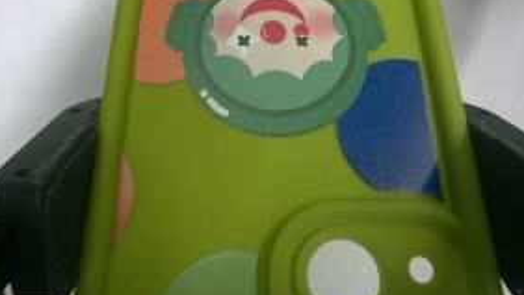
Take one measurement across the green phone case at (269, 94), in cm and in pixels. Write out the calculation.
Real size ≈ 6.8 cm
Opposite edges: (104, 94), (458, 94)
Size in the image = 458 − 104 = 354 px
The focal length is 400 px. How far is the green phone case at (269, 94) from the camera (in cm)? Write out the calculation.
Distance from the camera = focal length × real size / size in the image = 400 × 6.8 / 354 = 7.7 cm
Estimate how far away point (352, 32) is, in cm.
8.3
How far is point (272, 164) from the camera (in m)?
0.073
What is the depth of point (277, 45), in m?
0.082
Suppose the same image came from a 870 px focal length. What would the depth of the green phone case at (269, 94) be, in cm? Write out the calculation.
Distance from the camera = focal length × real size / size in the image = 870 × 6.8 / 354 = 16.7 cm
